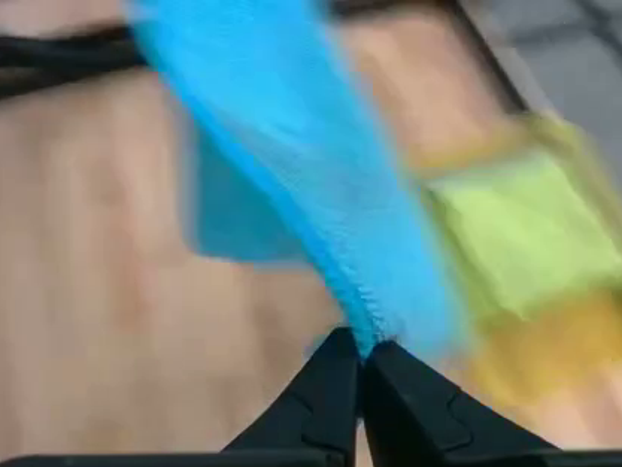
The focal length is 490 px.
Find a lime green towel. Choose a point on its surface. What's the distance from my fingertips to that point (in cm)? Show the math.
Where the fingertips would meet: pixel (371, 349), depth: about 10.9 cm
Lime green towel: pixel (522, 229), depth: about 45.5 cm
Ahead = object depth - fingertip depth = 45.5 - 10.9 = 34.6 cm
Right of the fingertips: about 17.6 cm
Down from the fingertips: about -5.4 cm
Total distance = sqrt(ahead^2 + right^2 + down^2) = sqrt(34.6^2 + 17.6^2 + (-5.4)^2) = 39.2 cm
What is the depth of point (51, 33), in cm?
62.9
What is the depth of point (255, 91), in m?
0.147
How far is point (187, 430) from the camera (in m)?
0.435
